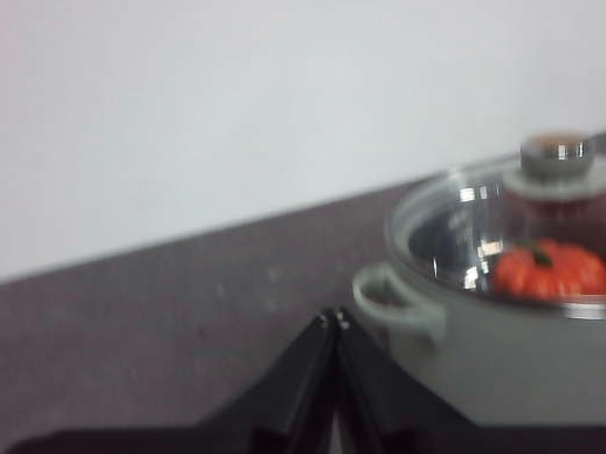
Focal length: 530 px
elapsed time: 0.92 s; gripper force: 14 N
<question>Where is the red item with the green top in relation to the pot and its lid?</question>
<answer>The red item is in the pot, under the clear lid.</answer>
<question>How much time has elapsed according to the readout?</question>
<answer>The elapsed time is 0.92 s.</answer>
<question>quick check: the pot located at 536,364 or the point at 459,122 closer to cam? Format: JSON</question>
<answer>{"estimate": "pot located at 536,364"}</answer>
<question>Say the depth of the point at 461,156. Measure in m. Roughly is fine. Format: JSON</question>
<answer>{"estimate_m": 0.93}</answer>
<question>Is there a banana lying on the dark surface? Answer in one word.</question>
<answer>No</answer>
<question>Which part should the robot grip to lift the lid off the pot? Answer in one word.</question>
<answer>Knob</answer>
